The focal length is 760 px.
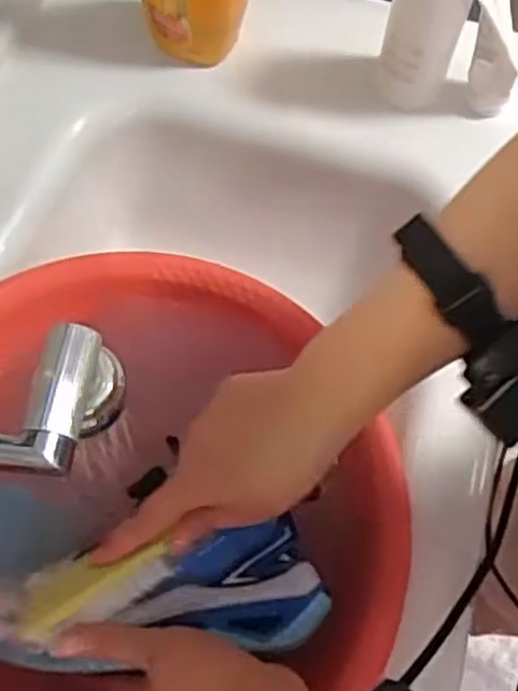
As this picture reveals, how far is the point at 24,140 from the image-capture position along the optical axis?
2.001 feet

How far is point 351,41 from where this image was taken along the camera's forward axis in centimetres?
69.3

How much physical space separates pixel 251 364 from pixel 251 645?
214 millimetres

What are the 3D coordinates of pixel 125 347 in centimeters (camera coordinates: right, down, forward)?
(-10.2, -0.3, 59.0)

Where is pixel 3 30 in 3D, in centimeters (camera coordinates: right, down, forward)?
(-22.6, -27.8, 63.2)

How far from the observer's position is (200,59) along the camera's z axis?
2.078 feet

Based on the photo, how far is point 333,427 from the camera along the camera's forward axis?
39.9 centimetres

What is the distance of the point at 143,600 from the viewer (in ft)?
1.526

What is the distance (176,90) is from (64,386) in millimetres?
369

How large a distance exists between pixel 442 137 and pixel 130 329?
1.006 ft

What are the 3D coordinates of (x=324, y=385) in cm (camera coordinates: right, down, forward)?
(3.3, 1.8, 40.1)

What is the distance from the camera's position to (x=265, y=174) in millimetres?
655

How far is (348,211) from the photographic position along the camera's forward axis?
653mm

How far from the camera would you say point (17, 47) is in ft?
2.079

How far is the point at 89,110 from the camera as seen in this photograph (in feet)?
2.058
